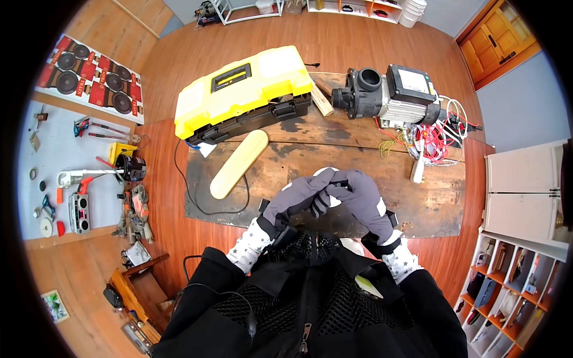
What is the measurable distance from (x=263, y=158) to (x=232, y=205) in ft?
0.655

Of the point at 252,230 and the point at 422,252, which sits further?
the point at 422,252

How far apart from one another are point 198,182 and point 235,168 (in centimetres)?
17.6

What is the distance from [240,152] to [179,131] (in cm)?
23.2

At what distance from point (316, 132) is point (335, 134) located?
0.062 meters

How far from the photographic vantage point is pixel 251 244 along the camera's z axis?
35.8 centimetres

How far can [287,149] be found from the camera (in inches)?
24.08

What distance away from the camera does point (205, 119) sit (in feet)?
1.343

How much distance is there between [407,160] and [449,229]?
0.374 m

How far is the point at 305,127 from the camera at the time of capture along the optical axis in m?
0.604

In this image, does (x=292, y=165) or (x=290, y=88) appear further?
(x=292, y=165)

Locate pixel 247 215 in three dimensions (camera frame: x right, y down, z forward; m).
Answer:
(-0.172, 0.108, 0.618)

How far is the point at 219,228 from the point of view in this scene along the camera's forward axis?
4.802ft

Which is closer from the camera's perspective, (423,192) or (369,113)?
(369,113)

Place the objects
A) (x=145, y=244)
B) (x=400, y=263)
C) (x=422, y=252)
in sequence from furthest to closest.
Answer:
(x=145, y=244) > (x=422, y=252) > (x=400, y=263)

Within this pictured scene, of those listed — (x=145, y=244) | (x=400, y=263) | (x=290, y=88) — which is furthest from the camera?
(x=145, y=244)

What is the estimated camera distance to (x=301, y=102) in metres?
0.463

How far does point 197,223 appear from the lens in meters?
1.477

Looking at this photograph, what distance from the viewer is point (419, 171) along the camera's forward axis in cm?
52.3

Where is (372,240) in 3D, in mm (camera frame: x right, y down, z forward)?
(164, 120, 357)

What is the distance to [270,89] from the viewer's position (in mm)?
389

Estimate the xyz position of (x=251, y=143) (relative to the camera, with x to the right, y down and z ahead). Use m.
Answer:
(-0.153, -0.140, 0.604)

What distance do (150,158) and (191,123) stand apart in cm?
175.6
